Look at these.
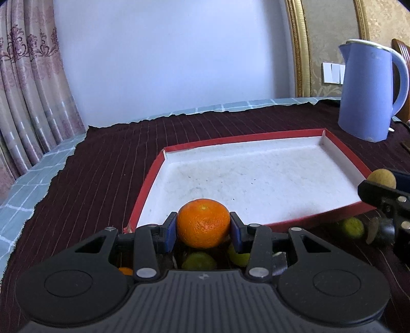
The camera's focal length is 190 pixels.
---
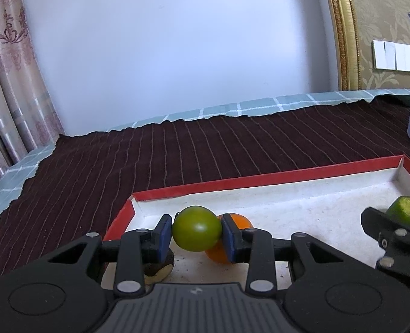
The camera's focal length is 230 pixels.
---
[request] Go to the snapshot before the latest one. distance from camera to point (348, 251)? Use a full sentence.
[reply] By my estimate, point (348, 251) is 152 millimeters from the camera.
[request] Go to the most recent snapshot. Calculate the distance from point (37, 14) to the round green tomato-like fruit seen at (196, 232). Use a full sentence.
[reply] Measured point to point, point (37, 14) and the round green tomato-like fruit seen at (196, 232) are 1202 millimeters apart.
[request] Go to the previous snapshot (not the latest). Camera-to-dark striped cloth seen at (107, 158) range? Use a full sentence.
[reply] The scene depth at the dark striped cloth seen at (107, 158) is 430 millimeters.
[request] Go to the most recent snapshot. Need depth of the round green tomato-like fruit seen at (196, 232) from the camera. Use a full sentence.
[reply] The round green tomato-like fruit seen at (196, 232) appears at a camera distance of 128 millimeters.
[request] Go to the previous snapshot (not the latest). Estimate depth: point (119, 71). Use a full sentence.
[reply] The distance from the camera to point (119, 71) is 830 millimeters.
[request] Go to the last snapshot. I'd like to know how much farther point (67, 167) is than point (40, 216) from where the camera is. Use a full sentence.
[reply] The front-to-back separation from point (40, 216) back to point (67, 167) is 131 millimeters.
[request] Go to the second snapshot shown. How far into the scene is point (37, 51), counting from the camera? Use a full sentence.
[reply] Measured from the camera, point (37, 51) is 763 millimeters away.
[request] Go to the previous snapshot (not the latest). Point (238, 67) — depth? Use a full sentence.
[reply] Point (238, 67) lies at roughly 771 millimeters from the camera.
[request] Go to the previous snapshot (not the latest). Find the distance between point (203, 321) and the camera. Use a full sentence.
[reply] The picture puts point (203, 321) at a depth of 39 millimeters.
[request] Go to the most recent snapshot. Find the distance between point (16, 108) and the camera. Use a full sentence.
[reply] By my estimate, point (16, 108) is 743 millimeters from the camera.
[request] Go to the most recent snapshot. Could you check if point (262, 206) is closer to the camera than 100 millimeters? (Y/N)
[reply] N.
